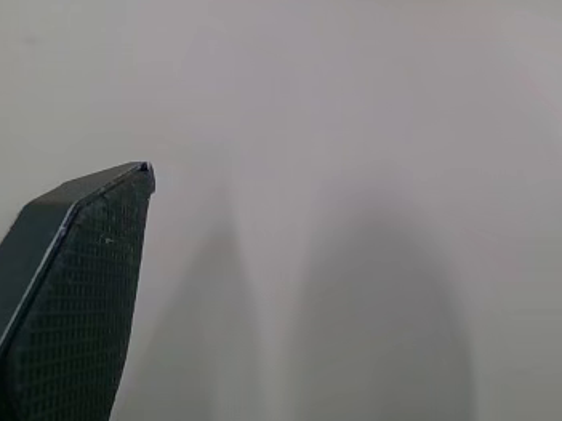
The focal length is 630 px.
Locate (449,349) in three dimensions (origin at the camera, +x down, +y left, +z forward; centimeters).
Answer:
(2.5, -3.1, 11.6)

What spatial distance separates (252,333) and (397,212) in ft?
0.143

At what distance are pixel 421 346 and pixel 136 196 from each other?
0.058 metres

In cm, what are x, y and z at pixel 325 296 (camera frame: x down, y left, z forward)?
(1.6, -0.9, 12.3)

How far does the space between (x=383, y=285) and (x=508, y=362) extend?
0.087 ft

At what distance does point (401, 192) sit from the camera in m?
0.142

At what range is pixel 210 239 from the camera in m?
0.130

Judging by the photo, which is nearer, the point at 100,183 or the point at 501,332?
the point at 100,183

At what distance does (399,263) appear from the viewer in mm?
129

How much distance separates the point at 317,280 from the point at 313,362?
0.018 metres

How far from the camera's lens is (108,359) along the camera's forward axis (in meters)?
0.080

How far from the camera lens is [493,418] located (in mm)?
107

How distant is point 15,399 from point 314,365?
2.40 inches

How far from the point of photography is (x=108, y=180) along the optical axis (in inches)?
3.50

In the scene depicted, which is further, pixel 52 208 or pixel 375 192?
pixel 375 192

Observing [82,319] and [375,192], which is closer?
[82,319]

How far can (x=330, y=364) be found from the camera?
0.114 metres

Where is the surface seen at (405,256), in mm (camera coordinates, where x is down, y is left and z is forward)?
(9, -26, 130)

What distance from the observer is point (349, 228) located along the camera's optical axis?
135 mm

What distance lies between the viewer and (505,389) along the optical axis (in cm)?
11.1
